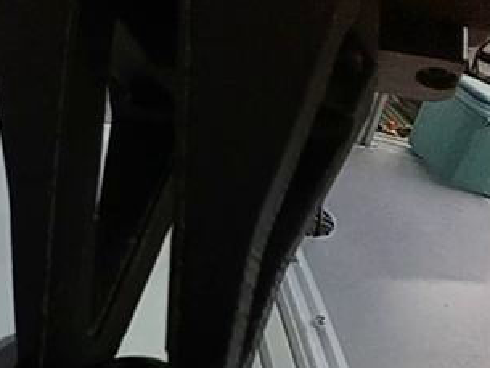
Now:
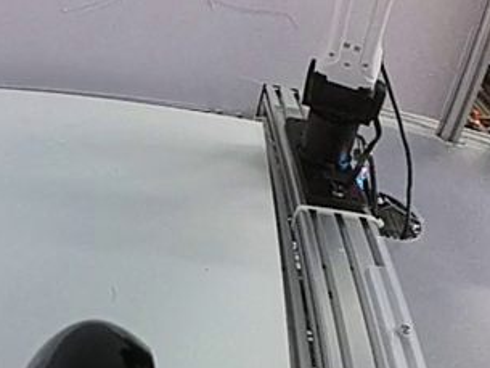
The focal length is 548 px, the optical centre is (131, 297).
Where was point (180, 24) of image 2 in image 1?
hidden
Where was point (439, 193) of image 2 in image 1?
[351, 193]
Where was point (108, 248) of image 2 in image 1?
hidden
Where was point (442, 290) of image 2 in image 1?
[356, 282]
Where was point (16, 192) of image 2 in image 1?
out of view
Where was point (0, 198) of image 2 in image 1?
out of view
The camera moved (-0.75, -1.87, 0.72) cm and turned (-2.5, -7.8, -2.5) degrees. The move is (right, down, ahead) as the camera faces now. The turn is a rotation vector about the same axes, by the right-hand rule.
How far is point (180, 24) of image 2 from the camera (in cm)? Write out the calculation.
In image 1: hidden, so can't triangulate
Depth ≈ 70.1 cm
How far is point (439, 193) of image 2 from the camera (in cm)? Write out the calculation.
In image 1: (351, 193)
Lens distortion: too large to triangulate
Depth ≈ 62.1 cm
